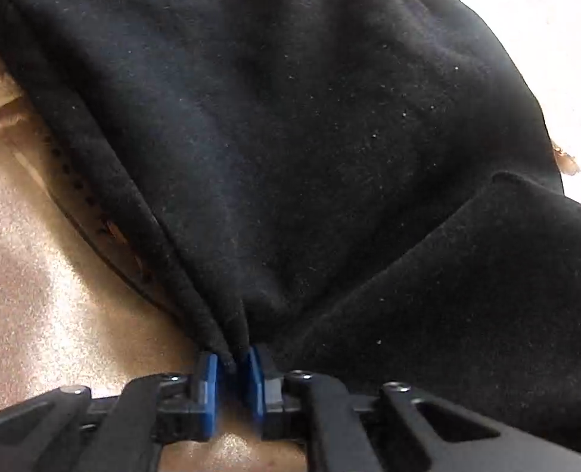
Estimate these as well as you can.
The camera is separated from the spot at (537, 284) by 15.9cm.
The spot at (191, 194) is at a depth of 15.0cm.
From where the picture was taken, the spot at (67, 422) is about 6.7cm away.
